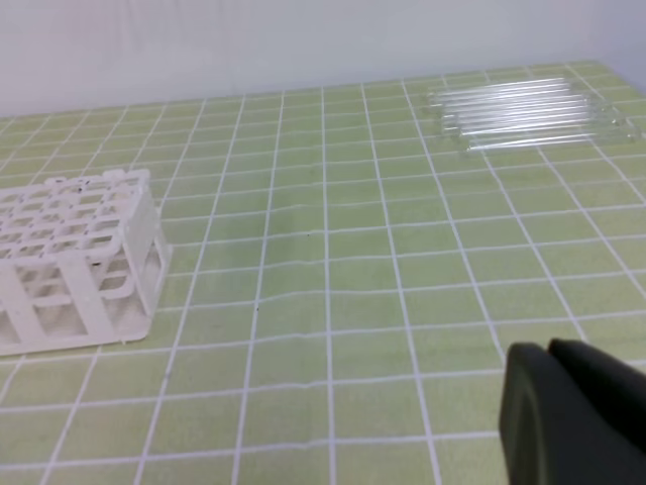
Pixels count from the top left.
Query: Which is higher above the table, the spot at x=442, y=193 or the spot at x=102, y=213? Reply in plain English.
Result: It's the spot at x=102, y=213.
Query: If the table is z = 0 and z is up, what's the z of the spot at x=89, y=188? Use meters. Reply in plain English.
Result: It's 0.065 m up.
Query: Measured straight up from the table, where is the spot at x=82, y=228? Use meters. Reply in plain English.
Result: Its height is 0.065 m.
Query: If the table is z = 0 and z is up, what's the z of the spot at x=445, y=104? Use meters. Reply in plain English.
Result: Its height is 0.000 m.
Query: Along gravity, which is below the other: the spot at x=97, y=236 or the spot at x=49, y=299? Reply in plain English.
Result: It's the spot at x=49, y=299.
